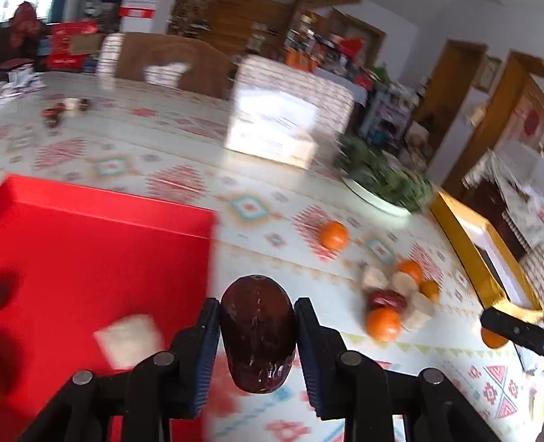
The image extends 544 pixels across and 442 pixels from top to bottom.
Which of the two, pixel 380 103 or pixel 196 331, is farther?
pixel 380 103

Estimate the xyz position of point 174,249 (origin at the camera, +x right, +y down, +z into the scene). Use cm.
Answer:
(-8.7, 2.5, 23.5)

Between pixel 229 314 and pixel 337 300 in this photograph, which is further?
pixel 337 300

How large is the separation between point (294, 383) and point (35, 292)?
211 millimetres

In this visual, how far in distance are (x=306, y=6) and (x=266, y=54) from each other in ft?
5.682

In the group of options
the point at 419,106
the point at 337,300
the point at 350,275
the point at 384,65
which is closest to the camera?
the point at 337,300

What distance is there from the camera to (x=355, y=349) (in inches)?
8.62

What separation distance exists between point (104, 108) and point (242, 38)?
3.485 meters

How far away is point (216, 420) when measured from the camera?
0.140 m

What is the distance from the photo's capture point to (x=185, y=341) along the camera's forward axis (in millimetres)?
85

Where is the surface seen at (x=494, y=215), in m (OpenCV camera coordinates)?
(1.391, -0.055, 1.313)

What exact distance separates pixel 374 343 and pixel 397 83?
13.666 feet

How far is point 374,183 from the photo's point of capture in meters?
0.450

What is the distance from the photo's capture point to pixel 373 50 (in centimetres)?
391.9

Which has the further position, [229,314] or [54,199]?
[54,199]

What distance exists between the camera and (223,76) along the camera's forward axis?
822mm

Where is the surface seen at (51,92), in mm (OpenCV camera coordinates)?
(-516, -316, 445)

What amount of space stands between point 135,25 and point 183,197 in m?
2.560

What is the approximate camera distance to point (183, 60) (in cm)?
76.2

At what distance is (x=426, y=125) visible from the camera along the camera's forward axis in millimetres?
3322

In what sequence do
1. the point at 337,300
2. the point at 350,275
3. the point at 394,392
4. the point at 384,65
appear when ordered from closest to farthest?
the point at 394,392 → the point at 337,300 → the point at 350,275 → the point at 384,65

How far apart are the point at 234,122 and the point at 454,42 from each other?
4109mm

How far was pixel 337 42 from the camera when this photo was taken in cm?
261.5
